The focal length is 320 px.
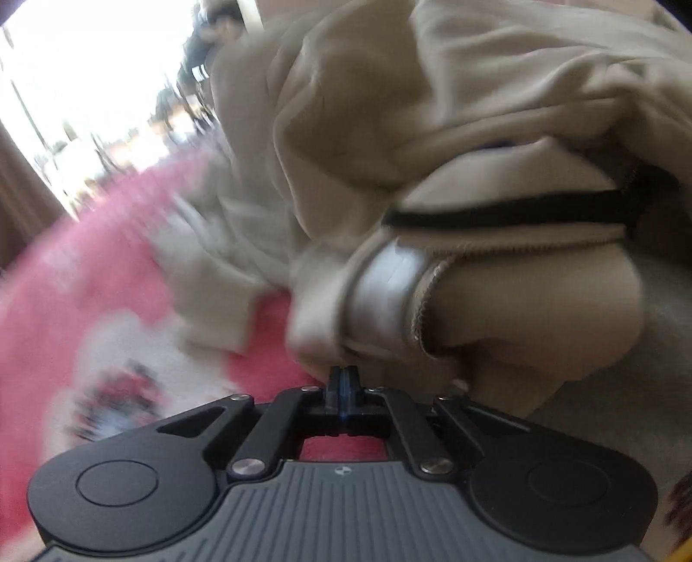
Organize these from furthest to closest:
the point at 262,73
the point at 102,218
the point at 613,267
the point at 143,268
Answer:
the point at 102,218 > the point at 143,268 > the point at 262,73 > the point at 613,267

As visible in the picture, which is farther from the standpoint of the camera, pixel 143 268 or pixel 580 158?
pixel 143 268

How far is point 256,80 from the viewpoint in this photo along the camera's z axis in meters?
0.208

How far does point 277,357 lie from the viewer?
207mm

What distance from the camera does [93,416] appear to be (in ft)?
0.661

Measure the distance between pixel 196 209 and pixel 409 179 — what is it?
8.45 inches

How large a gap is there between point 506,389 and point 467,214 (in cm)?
8.7

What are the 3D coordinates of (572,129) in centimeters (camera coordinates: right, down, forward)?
(8.8, -6.6, 9.0)

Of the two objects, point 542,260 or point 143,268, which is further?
point 143,268

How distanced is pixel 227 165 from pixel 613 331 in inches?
12.58

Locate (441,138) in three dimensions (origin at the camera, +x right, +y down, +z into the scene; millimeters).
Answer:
(42, -71, 127)

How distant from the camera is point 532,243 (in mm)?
92

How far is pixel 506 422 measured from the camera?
0.072m

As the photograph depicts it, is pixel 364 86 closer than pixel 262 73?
Yes

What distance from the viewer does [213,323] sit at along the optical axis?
22.5 centimetres

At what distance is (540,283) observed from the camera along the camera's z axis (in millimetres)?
93

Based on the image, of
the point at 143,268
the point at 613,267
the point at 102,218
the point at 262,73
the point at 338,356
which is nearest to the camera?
the point at 613,267

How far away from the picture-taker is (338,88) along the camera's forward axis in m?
0.158

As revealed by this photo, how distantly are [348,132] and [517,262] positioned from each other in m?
0.120

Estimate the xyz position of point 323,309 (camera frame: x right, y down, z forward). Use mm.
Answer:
(-11, 5, 151)

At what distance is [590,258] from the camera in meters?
0.085

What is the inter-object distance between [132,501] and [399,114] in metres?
0.184
